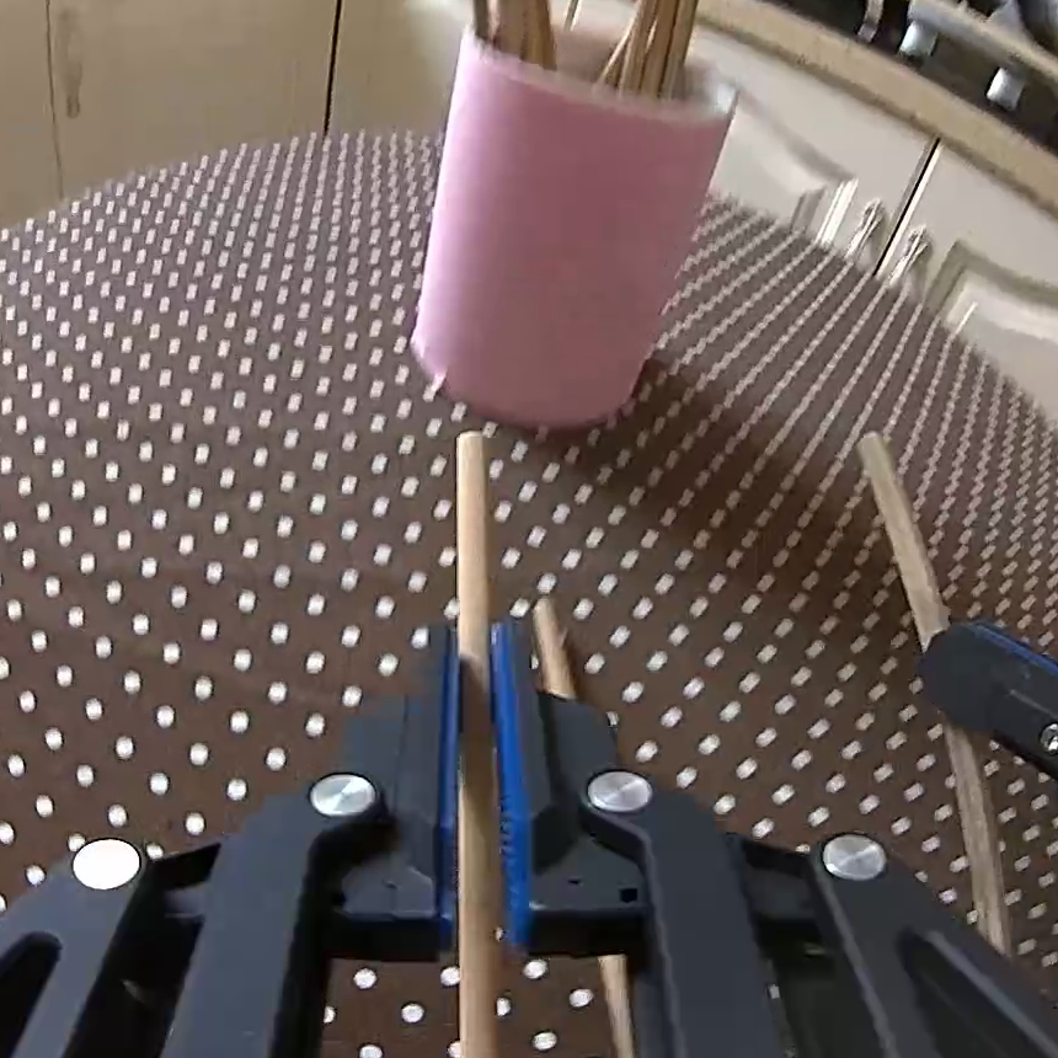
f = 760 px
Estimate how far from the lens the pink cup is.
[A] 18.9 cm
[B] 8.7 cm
A
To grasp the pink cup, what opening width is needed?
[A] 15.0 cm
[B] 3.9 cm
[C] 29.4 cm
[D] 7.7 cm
D
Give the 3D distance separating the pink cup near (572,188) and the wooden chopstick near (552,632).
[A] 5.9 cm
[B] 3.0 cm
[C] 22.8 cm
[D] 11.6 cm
D
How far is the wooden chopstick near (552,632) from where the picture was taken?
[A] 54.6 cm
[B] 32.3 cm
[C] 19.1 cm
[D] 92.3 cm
C
